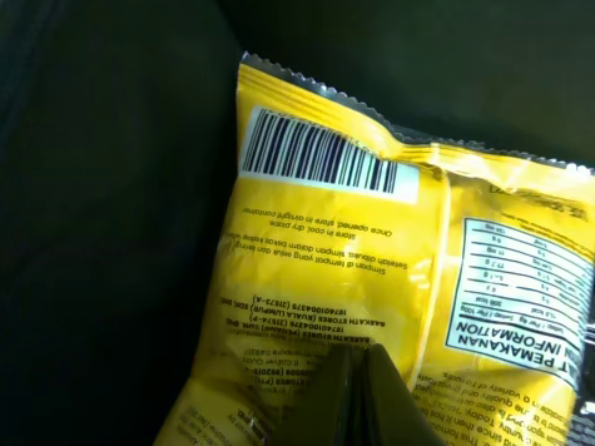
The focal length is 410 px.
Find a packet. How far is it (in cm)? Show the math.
Pixel: (408, 244)
Edge pixels: (216, 252), (583, 334)
Size in the image = √((583 − 216)² + (334 − 252)²) = 376 px
Physical size ≈ 8.4 cm
Distance from the camera = focal length × physical size ÷ size in the image = 410 × 8.4 ÷ 376 = 9.2 cm
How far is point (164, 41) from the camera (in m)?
0.076
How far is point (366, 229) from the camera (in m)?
0.087
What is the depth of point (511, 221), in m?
0.095
